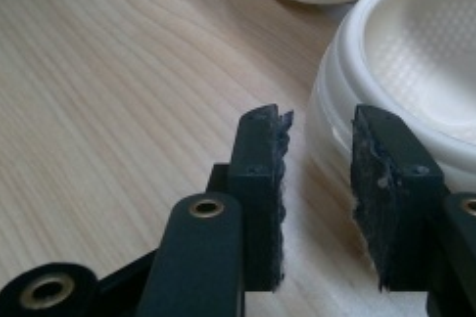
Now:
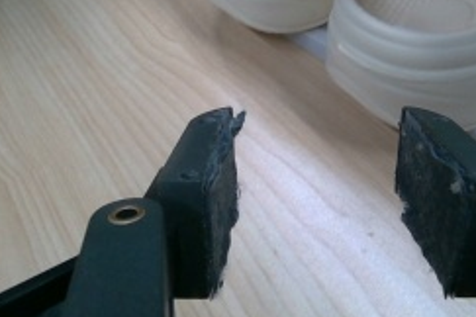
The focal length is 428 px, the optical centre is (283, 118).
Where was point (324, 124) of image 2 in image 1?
hidden
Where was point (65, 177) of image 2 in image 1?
[50, 178]
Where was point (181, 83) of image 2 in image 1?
[196, 53]
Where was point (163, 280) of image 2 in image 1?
on the gripper
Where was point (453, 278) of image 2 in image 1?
on the gripper
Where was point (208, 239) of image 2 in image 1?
on the gripper
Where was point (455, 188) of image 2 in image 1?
on the gripper
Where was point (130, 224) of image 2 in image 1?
on the gripper
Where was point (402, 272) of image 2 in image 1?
out of view
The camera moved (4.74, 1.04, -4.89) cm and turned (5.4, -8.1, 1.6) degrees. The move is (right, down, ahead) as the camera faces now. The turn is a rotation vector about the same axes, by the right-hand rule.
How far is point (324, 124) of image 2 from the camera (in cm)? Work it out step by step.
Same point in image 1: hidden, so can't triangulate
Depth: about 22.0 cm
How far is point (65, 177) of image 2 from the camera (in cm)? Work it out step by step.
Same point in image 1: (50, 178)
Lens distortion: small
Corrected for the turn = (50, 178) rotated by (-5.4, 8.1, -1.6) degrees = (122, 220)
Parallax in x = 122 - 65 = 57 px
Pixels from centre = 122 - 283 = -161 px
Depth = (focal length * move right - pixels from centre * move ahead) / parallax = (428 * 4.74 - (-161) * (-4.89)) / 57 = (2028.72 - 787.29) / 57 = 1241.43 / 57 = 21.8 cm
